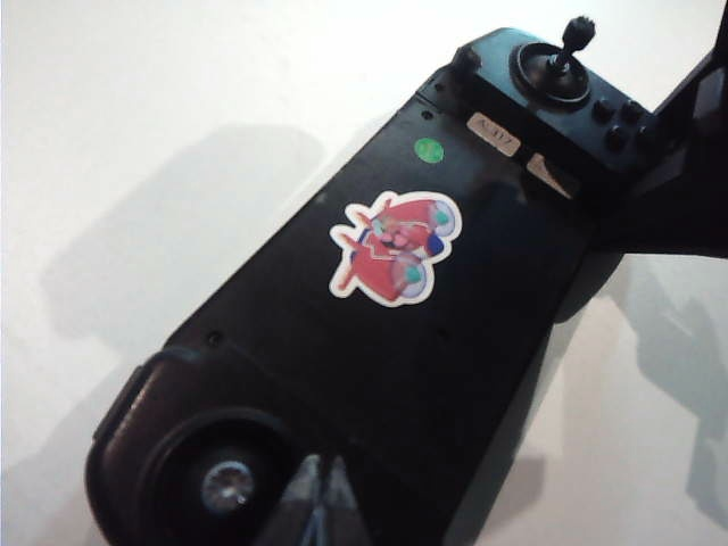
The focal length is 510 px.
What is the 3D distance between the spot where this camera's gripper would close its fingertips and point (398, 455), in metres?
0.032

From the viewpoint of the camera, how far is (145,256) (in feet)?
0.517

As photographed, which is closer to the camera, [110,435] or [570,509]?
[110,435]

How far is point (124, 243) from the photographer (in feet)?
0.516

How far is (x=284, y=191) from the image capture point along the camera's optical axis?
18.3 cm

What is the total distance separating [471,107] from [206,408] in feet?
0.442

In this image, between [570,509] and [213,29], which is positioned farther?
[213,29]

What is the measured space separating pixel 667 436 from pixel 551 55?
146 millimetres

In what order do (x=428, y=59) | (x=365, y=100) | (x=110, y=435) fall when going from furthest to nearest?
1. (x=428, y=59)
2. (x=365, y=100)
3. (x=110, y=435)

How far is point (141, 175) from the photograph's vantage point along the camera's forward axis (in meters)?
0.168

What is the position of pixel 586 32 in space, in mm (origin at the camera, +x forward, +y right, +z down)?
(170, 69, -79)

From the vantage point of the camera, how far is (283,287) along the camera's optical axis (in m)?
0.136

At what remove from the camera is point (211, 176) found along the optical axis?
0.576 ft

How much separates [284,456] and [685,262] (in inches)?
8.12

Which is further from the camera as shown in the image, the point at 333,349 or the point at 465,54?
the point at 465,54

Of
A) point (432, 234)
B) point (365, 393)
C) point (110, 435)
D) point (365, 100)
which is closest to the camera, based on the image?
point (110, 435)

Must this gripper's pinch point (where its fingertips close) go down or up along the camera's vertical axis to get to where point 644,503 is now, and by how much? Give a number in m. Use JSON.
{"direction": "down", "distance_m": 0.041}

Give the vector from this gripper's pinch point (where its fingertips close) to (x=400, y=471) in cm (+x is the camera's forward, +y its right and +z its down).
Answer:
(2.6, 1.6, 0.8)

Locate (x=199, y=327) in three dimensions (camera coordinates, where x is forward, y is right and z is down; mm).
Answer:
(126, -42, 13)

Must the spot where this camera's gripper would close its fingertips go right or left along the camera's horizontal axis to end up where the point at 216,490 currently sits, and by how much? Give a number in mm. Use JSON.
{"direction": "left", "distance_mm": 22}

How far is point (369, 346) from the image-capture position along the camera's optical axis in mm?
134

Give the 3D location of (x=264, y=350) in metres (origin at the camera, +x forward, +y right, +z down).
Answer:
(0.126, -0.027, 0.019)

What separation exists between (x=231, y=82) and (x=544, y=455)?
17.3 cm

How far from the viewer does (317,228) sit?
14.8 cm

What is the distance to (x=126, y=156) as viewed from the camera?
169 millimetres

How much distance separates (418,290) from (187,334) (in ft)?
0.204

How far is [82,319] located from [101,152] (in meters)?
0.056
